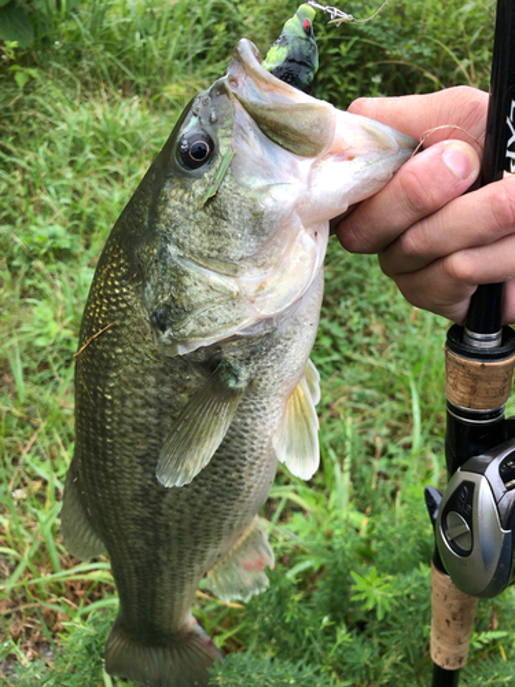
Prompt: Relative to the surface at column 327, row 154, how far back does the surface at column 114, row 507 sit in m? Roughly is fine. Answer in JSON.
Response: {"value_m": 0.09}

Prompt: Distance of the cork rod grip at column 449, row 621 from the lens in m? Roughly is fine. Answer in JSON.
Response: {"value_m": 0.47}

Prompt: Depth of the surface at column 118, row 438 from the viewer in m? Roughly is fine. Answer in JSON.
Response: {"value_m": 0.46}

Prompt: How far is the surface at column 214, row 346 from where the picture was taken in m? Roughly is fine. Answer in JSON.
Response: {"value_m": 0.43}

Prompt: Calculate the distance from the surface at column 118, row 438 to the cork rod grip at column 449, row 621. (Unit: m) Roughly is fine. Answer in JSON.
Response: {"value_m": 0.19}

